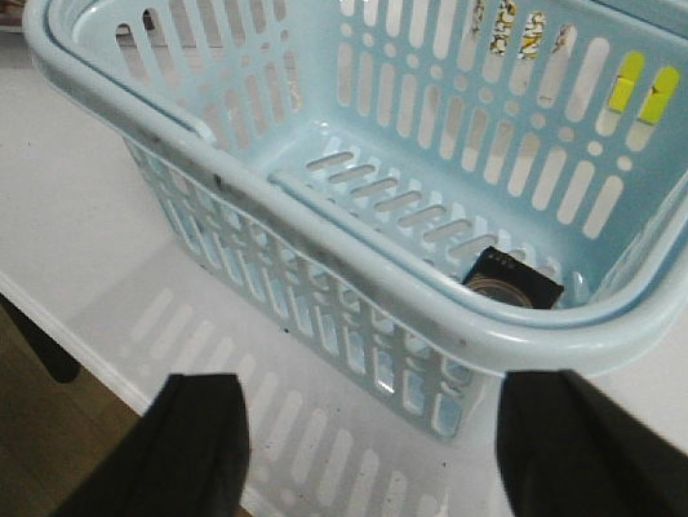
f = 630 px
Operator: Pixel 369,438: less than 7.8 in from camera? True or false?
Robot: False.
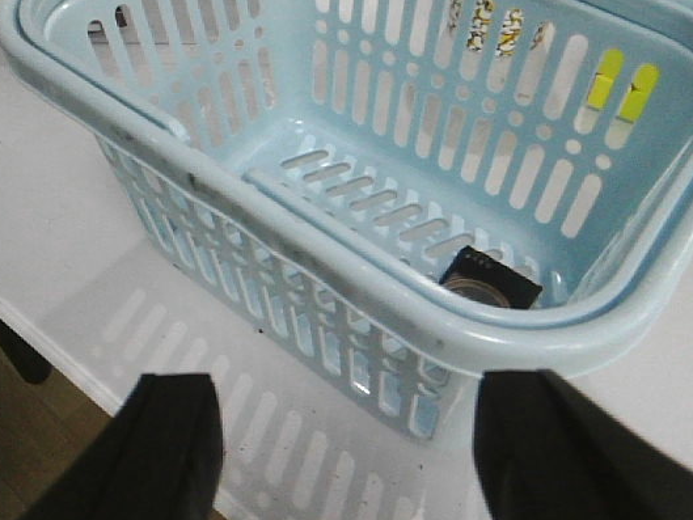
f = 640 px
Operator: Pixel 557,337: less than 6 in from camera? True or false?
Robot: False.
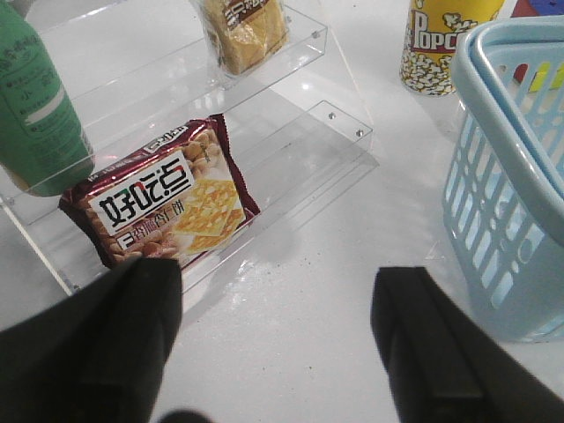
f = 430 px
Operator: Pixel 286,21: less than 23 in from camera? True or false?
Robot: True.
